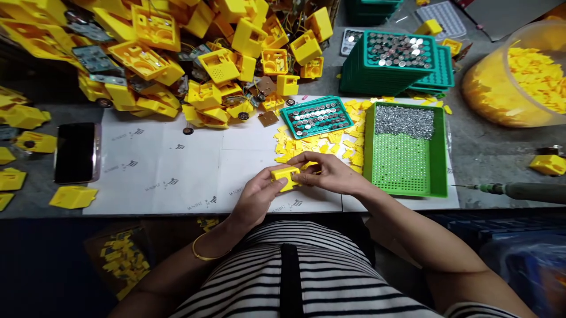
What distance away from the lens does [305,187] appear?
11.67 inches

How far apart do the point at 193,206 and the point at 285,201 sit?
0.184 metres

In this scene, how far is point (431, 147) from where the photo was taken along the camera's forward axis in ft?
0.997

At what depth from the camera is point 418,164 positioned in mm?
301

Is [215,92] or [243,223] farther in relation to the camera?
[215,92]

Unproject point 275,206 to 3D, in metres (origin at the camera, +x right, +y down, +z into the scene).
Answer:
(-0.022, 0.127, 0.289)

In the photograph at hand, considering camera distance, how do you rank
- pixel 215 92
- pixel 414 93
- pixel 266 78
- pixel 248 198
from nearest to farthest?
pixel 248 198, pixel 215 92, pixel 266 78, pixel 414 93

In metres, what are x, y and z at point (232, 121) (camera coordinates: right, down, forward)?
(-0.119, -0.110, 0.313)

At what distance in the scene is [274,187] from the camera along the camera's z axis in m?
0.205

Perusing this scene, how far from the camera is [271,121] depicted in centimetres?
30.4

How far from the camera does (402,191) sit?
0.293 m

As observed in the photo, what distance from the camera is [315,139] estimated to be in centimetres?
30.1

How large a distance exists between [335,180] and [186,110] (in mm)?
306

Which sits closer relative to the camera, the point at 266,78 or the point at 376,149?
the point at 266,78

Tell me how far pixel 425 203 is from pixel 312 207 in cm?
24.7

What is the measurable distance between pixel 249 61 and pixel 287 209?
34.6 centimetres

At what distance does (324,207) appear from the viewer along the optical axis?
0.955 ft

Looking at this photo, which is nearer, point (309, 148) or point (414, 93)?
point (309, 148)

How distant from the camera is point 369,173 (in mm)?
273

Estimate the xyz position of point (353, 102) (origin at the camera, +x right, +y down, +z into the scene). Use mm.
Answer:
(149, -168, 319)

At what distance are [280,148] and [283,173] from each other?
9.5cm

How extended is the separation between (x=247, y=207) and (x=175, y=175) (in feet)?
0.694

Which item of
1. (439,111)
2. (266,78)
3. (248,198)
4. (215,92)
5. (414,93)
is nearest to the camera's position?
(248,198)
